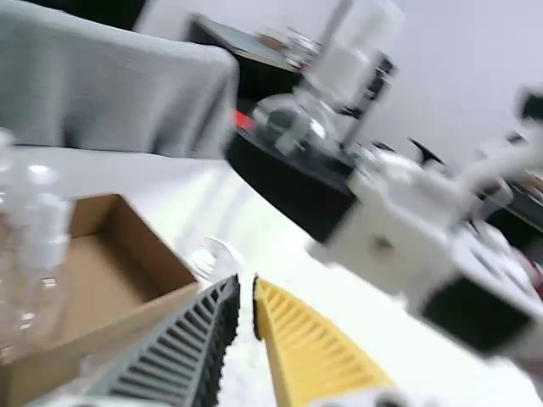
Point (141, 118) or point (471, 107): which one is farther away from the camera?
point (471, 107)
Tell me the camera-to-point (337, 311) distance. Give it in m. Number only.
0.460
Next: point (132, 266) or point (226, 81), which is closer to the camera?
point (132, 266)
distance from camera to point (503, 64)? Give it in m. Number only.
1.948
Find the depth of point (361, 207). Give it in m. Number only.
0.147
